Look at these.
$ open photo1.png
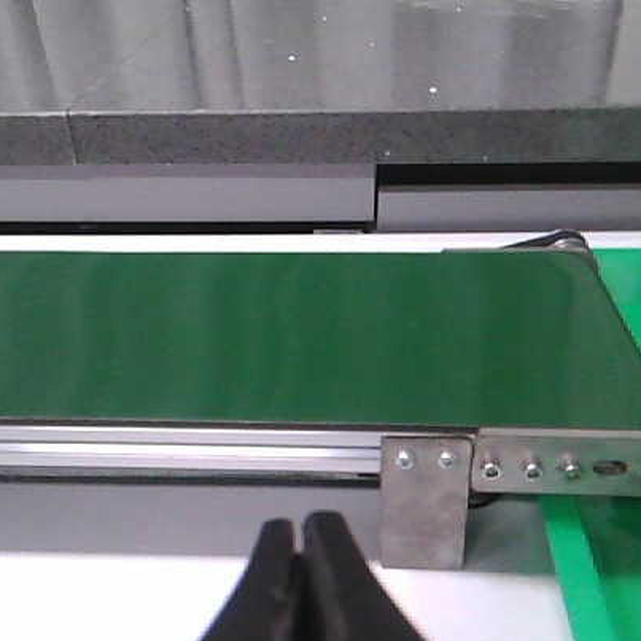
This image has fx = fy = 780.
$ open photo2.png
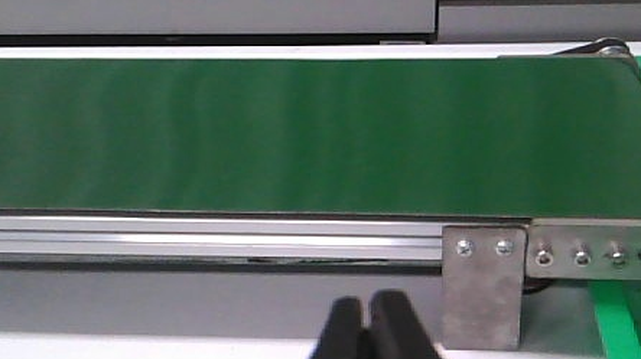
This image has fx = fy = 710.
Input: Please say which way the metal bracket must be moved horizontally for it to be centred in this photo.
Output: left
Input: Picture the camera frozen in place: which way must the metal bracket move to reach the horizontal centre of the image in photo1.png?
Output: left
